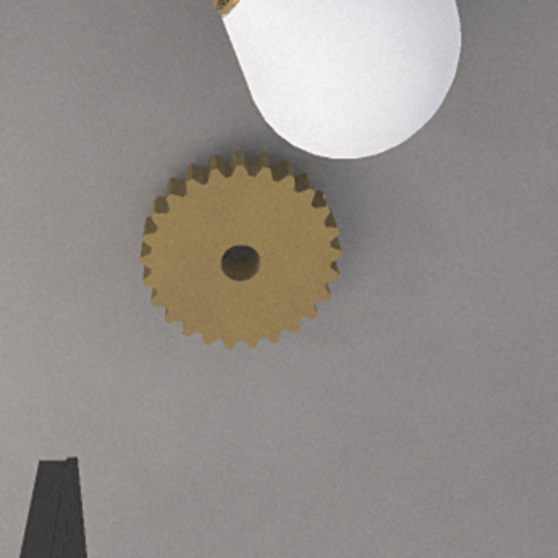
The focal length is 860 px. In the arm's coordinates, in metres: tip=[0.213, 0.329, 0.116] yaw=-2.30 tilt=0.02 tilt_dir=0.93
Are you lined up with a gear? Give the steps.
Gear: at (230, 219)
Where the gripper would land: (287, 224)
Error right in the picture ≈ -0.012 m
Error up in the picture ≈ 0.001 m
Picture right, in the arm's axes = (cos(yaw), sin(yaw)) = (cos(-2.30), sin(-2.30)) = (-0.666, -0.746)
Picture up, in the arm's axes = (-sin(yaw), cos(yaw)) = (0.746, -0.666)
Move = error right × picture right + error up × picture up = -0.012 × (-0.666, -0.746) + 0.001 × (0.746, -0.666) = (0.009, 0.008) m
Target = tip + move = (0.213, 0.329) + (0.009, 0.008) = (0.222, 0.337) m
Distance to move = √(0.009² + 0.008²) = 0.012 m
Lined up (within 0.02 m)? 0.012 < 0.02, so yes
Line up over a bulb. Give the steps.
Bulb: at (343, 60)
Where the gripper would land: (287, 224)
Error right in the picture ≈ 0.005 m
Error up in the picture ≈ 0.039 m
Picture right, in the arm's axes = (cos(yaw), sin(yaw)) = (cos(-2.30), sin(-2.30)) = (-0.666, -0.746)
Picture up, in the arm's axes = (-sin(yaw), cos(yaw)) = (0.746, -0.666)
Move = error right × picture right + error up × picture up = 0.005 × (-0.666, -0.746) + 0.039 × (0.746, -0.666) = (0.026, -0.030) m
Target = tip + move = (0.213, 0.329) + (0.026, -0.030) = (0.239, 0.299) m
Distance to move = √(0.026² + (-0.030)²) = 0.040 m
Lined up before moving (within 0.02 m)? 0.040 ≥ 0.02, so no
